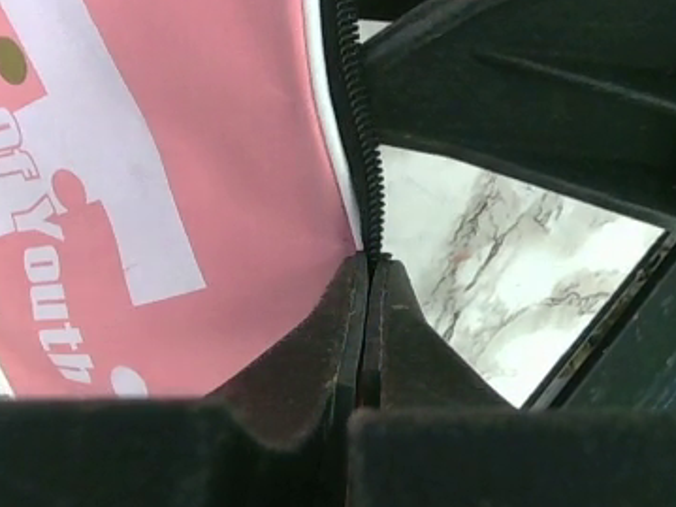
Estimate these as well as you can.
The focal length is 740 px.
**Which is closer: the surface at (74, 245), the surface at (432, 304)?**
The surface at (74, 245)

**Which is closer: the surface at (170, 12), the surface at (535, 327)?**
The surface at (170, 12)

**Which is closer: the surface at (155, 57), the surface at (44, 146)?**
The surface at (155, 57)

